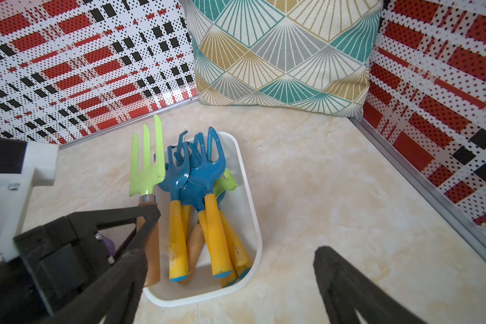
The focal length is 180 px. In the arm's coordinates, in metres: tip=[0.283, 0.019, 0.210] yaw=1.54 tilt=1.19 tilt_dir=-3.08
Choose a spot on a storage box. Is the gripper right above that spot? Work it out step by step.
Storage box: pixel (248, 202)
Spot straight below the gripper: (263, 303)
Error right in the picture ~ -0.002 m
Error up in the picture ~ 0.104 m
Picture right, in the arm's axes = (cos(yaw), sin(yaw)) = (cos(1.54), sin(1.54)) = (0.031, 1.000)
Picture up, in the arm's axes = (-sin(yaw), cos(yaw)) = (-1.000, 0.031)
Move = error right * picture right + error up * picture up = -0.002 * (0.031, 1.000) + 0.104 * (-1.000, 0.031) = (-0.104, 0.001) m
New position = tip + move = (0.283, 0.019) + (-0.104, 0.001) = (0.179, 0.020) m
Length of the move = sqrt((-0.104)**2 + 0.001**2) = 0.104 m
Lined up (within 0.02 m)? 0.104 >= 0.02, so no
